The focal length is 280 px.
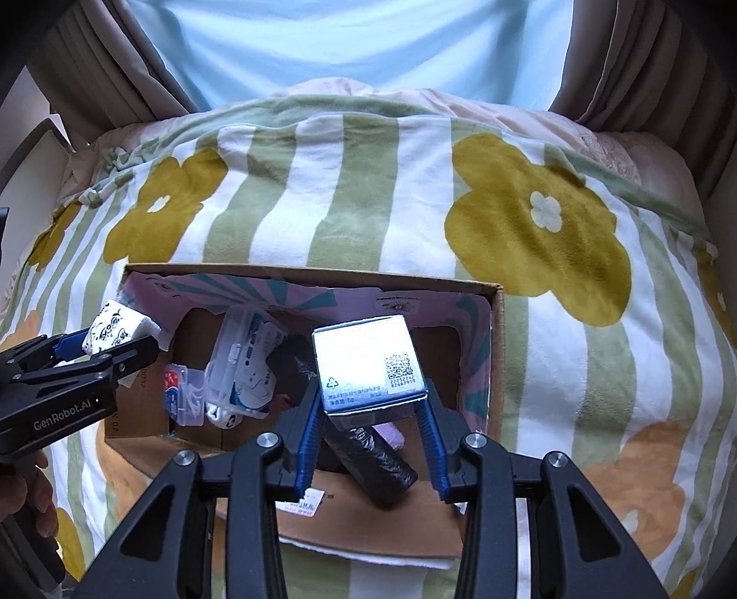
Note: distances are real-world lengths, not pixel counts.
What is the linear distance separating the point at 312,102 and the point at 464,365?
415mm

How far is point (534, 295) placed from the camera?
0.228 meters

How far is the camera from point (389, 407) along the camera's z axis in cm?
9.8

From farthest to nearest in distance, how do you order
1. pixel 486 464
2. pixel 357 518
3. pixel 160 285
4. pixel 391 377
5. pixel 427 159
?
pixel 427 159
pixel 160 285
pixel 357 518
pixel 391 377
pixel 486 464

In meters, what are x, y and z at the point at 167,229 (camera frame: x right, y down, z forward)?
(-0.263, -0.103, 0.300)

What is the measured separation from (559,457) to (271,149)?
0.432 metres

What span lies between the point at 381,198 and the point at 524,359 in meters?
0.214

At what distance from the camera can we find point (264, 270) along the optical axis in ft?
0.585

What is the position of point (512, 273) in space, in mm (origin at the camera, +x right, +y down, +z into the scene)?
(133, -30, 235)

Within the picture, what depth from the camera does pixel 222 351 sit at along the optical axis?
0.197 meters

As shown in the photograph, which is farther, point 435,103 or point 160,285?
point 435,103

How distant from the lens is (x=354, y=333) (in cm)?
11.3

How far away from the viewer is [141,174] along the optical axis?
387 millimetres

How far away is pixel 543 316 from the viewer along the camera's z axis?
0.726 feet

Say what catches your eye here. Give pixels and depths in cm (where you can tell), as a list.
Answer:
- cardboard box (495,350): 14.1 cm
- small red-and-blue packet (182,392): 21.5 cm
- small blue carton (368,369): 10.4 cm
- striped blanket (350,203): 29.4 cm
- curtains (645,55)
- black roll (373,461): 16.6 cm

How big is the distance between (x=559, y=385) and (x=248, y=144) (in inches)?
19.20

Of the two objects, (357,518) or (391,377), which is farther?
(357,518)

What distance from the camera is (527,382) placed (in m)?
0.212
